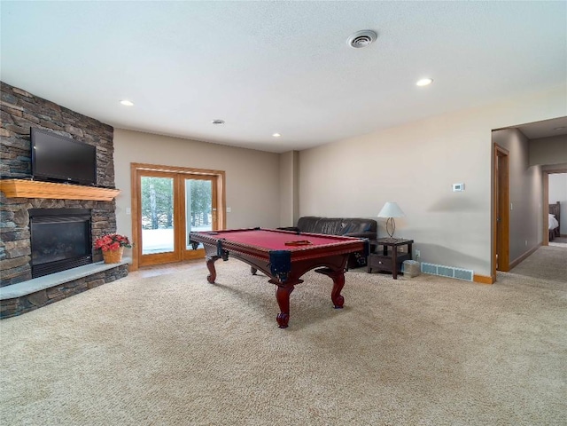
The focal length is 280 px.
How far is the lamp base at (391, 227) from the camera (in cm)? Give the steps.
Edge pixels: (390, 217), (390, 238)
True size ≈ 39.2 cm
Apparent size = 238 - 217 = 21 px
Depth = focal length × true size / apparent size = 280 × 39.2 / 21 = 522.7 cm
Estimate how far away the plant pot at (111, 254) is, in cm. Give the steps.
Edge pixels: (102, 254), (123, 254)
True size ≈ 32.5 cm
Apparent size = 123 - 102 = 21 px
Depth = focal length × true size / apparent size = 280 × 32.5 / 21 = 433.3 cm
